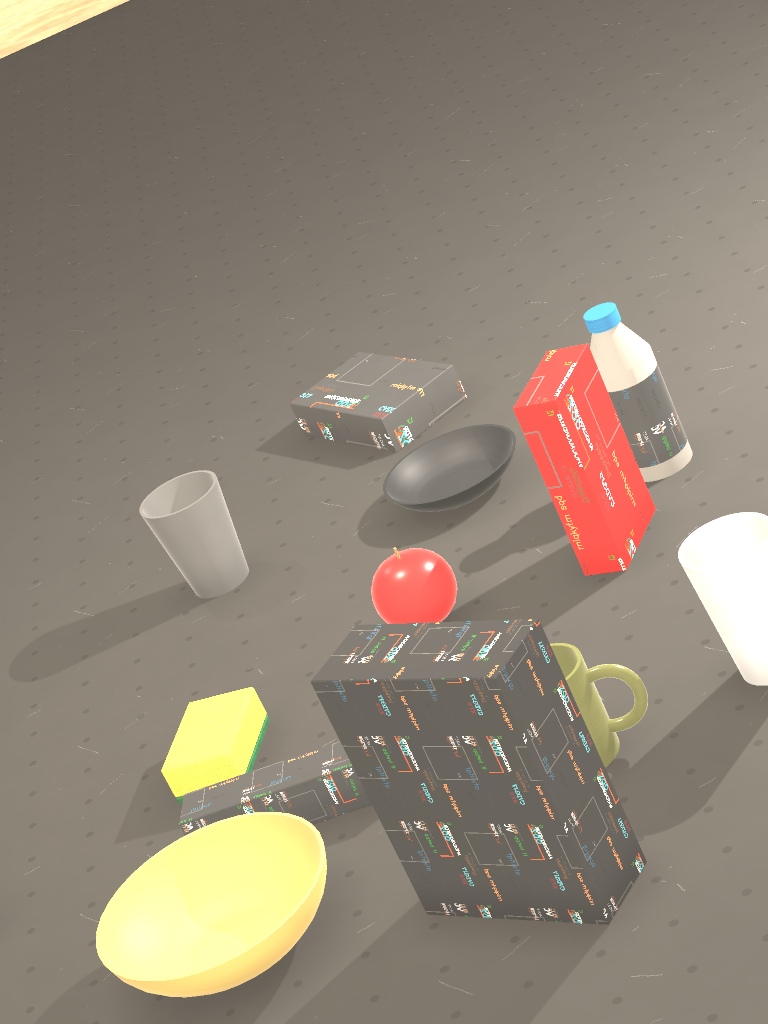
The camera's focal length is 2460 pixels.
So how far away from us is the bowl at 215,906 in this picture in metres? 1.85 metres
Would the box at 585,459 be more than 1 metre from the camera in this shot? yes
Distance, the box at 585,459 to the sponge at 215,741 in metres? 0.38 metres
How far from the camera would you say the sponge at 215,741 is in metres? 2.01 metres
